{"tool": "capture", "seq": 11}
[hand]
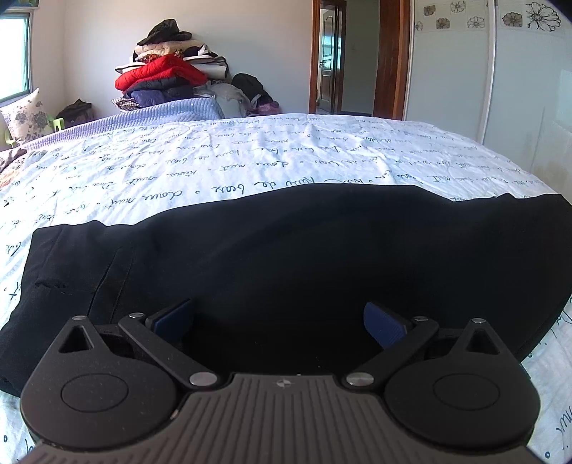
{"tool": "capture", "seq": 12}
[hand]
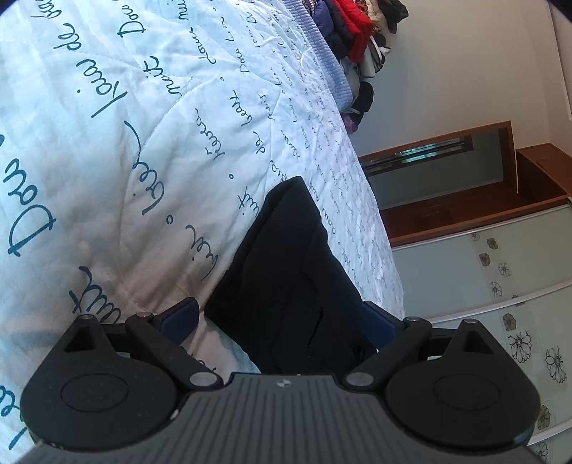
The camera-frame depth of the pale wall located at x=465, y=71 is 1.733 metres.
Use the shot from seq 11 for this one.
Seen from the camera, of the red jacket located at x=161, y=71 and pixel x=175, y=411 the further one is the red jacket located at x=161, y=71.
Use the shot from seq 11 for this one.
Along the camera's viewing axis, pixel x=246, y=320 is 0.137 metres out.
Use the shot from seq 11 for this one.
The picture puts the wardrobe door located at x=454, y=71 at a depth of 0.921 metres.
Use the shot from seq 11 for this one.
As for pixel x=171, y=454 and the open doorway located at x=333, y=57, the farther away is the open doorway located at x=333, y=57.
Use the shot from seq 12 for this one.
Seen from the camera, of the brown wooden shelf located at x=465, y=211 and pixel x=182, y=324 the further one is the brown wooden shelf located at x=465, y=211.
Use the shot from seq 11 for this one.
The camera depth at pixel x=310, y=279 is 0.162 metres.
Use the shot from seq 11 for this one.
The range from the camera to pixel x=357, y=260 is 0.171 metres.
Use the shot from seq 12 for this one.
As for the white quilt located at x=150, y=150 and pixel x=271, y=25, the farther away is pixel x=271, y=25.
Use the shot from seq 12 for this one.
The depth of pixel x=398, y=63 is 1.928 metres.
